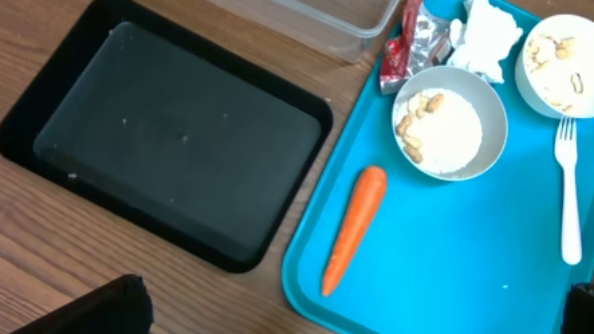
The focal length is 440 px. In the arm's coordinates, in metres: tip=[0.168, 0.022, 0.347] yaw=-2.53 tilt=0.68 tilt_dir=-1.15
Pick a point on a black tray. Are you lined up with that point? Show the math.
Black tray: at (156, 118)
Going straight down, the gripper lands at: (301, 253)
Offset right in the image ≈ -0.154 m
Offset up in the image ≈ 0.135 m
Image right, in the arm's axes = (cos(yaw), sin(yaw)) = (cos(-2.53), sin(-2.53)) = (-0.819, -0.574)
Image up, in the arm's axes = (-sin(yaw), cos(yaw)) = (0.574, -0.819)
Move = offset right × image right + offset up × image up = -0.154 × (-0.819, -0.574) + 0.135 × (0.574, -0.819) = (0.204, -0.022) m
New position = tip + move = (0.168, 0.022) + (0.204, -0.022) = (0.372, 0.000) m
Distance to move = √(0.204² + (-0.022)²) = 0.205 m
Lined up (within 0.02 m)? 0.205 ≥ 0.02, so no
